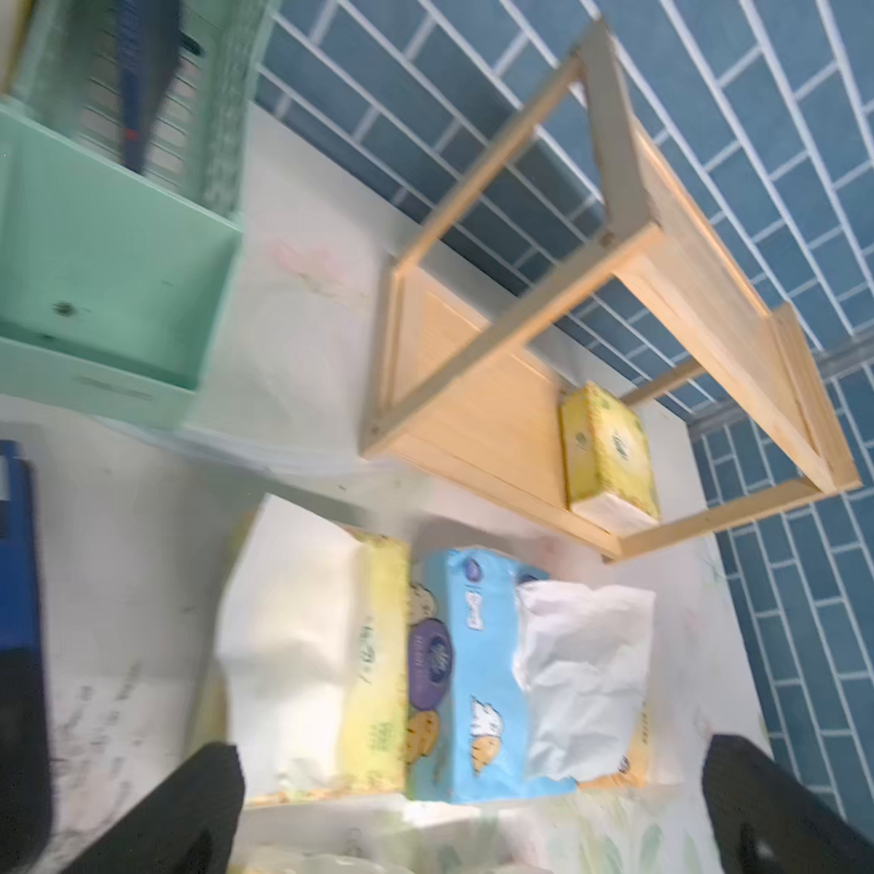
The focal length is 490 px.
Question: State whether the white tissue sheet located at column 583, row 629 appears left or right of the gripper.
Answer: right

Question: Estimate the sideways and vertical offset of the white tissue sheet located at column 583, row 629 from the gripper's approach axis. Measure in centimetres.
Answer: 7.5 centimetres to the right, 15.1 centimetres down

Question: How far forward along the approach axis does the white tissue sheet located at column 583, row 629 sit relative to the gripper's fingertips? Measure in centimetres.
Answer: 18.6 centimetres

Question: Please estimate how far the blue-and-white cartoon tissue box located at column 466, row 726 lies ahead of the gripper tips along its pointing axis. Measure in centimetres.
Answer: 12.1 centimetres

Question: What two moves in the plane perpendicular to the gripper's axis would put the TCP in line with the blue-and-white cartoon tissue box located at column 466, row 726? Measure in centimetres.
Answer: 0.3 centimetres to the left, 15.5 centimetres down

